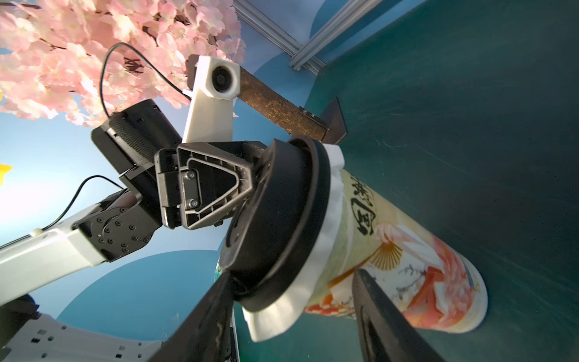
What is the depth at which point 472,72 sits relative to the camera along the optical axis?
0.743 ft

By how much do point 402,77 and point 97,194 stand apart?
767mm

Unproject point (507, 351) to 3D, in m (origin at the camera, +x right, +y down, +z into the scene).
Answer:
(0.147, 0.113, 0.137)

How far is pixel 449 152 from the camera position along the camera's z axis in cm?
21.6

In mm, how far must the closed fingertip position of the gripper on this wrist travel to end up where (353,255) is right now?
34

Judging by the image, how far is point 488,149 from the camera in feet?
0.613

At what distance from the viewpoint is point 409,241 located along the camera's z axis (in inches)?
4.91

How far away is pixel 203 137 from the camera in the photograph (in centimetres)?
19.1

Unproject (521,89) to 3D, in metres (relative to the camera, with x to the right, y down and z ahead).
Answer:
(0.206, -0.067, 0.179)

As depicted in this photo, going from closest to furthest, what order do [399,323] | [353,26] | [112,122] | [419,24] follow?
[399,323], [112,122], [419,24], [353,26]

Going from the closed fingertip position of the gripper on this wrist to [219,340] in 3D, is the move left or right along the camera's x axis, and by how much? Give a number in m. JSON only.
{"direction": "left", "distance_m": 0.028}

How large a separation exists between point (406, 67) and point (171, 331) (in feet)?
3.205

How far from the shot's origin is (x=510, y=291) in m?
0.145

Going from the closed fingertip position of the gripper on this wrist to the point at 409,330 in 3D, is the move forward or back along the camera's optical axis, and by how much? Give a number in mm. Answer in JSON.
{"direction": "back", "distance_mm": 35}

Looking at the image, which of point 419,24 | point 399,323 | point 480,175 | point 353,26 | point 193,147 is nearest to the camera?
point 399,323

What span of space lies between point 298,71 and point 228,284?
2.370 feet

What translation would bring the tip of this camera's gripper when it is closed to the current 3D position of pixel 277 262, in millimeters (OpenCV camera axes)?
(-6, -14, -7)

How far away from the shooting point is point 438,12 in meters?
0.309

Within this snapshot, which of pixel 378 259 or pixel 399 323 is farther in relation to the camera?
pixel 378 259

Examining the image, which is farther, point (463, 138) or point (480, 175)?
point (463, 138)

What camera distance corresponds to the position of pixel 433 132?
24.0 cm

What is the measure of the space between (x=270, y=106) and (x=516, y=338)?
40.3 cm

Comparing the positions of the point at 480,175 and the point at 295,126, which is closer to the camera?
the point at 480,175

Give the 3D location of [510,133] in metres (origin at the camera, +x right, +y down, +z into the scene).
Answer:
(0.192, -0.031, 0.176)

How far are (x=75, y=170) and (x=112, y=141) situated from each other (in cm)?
49.9

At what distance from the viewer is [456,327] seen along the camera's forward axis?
14.8 centimetres

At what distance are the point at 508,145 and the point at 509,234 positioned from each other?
7.2cm
